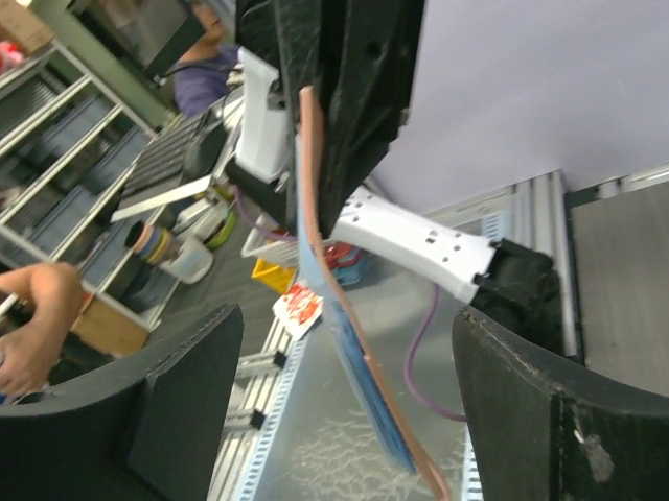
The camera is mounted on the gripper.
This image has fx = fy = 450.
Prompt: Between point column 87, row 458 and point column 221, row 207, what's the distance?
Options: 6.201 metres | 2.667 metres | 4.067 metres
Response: 4.067 metres

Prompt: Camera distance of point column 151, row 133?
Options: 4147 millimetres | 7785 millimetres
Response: 4147 millimetres

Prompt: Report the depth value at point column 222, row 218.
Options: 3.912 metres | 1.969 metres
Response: 3.912 metres

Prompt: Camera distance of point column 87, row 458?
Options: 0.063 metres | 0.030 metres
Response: 0.063 metres

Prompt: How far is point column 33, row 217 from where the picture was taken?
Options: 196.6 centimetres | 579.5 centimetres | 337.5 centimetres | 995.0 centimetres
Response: 337.5 centimetres

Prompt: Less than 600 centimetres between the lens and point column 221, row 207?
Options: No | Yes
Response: Yes

